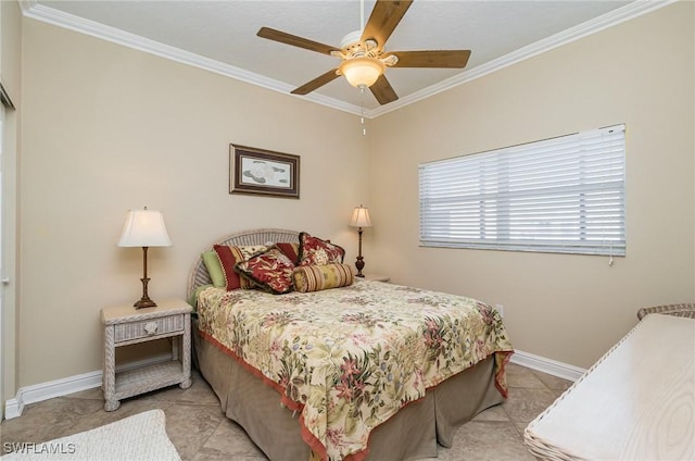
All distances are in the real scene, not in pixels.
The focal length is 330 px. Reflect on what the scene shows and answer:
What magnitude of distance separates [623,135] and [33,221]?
171 inches

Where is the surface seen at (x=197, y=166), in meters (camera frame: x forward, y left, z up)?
(3.08, 1.41, 0.60)

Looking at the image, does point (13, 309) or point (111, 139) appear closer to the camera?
point (13, 309)

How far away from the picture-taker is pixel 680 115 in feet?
7.28

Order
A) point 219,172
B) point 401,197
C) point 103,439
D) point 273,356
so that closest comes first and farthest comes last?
point 103,439 < point 273,356 < point 219,172 < point 401,197

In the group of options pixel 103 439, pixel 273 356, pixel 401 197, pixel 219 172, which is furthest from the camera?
pixel 401 197

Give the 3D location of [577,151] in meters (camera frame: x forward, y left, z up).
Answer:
(2.69, -1.88, 0.64)

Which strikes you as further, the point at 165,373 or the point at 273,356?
the point at 165,373

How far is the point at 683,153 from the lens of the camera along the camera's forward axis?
2203 millimetres

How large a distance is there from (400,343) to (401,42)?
7.98 ft

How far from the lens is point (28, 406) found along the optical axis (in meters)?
2.27

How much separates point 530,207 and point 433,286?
4.26ft

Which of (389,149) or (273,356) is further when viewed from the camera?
(389,149)

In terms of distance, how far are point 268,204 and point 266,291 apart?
1.28m

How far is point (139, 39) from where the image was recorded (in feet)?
8.98

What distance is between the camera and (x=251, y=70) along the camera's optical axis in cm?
332

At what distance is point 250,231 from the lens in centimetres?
337

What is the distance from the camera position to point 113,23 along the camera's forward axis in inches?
101

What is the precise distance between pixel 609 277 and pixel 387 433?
6.96 feet

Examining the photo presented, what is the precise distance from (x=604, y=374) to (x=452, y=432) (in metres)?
1.19

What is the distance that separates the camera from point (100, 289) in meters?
2.61

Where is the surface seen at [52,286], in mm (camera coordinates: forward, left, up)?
(2424, 2175, -413)

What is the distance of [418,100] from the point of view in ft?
12.6
